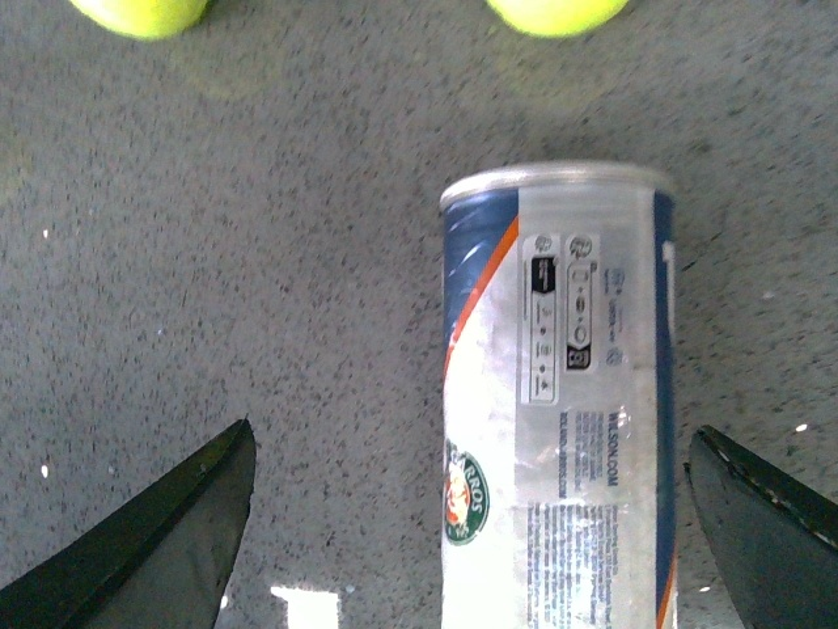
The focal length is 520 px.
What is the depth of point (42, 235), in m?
0.288
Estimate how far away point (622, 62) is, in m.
0.202
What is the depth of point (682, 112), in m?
0.195
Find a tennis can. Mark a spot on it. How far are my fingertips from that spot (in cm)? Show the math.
Where the fingertips would meet: pixel (460, 438), depth ≈ 10.0 cm
Tennis can: pixel (559, 281), depth ≈ 14.1 cm
Forward = object depth − fingertip depth = 14.1 − 10.0 = 4.1 cm
Right of the fingertips ≈ 3.0 cm
Down from the fingertips ≈ -3.3 cm
Straight-line distance = √(forward² + right² + down²) = √(4.1² + 3.0² + (-3.3)²) = 6.1 cm
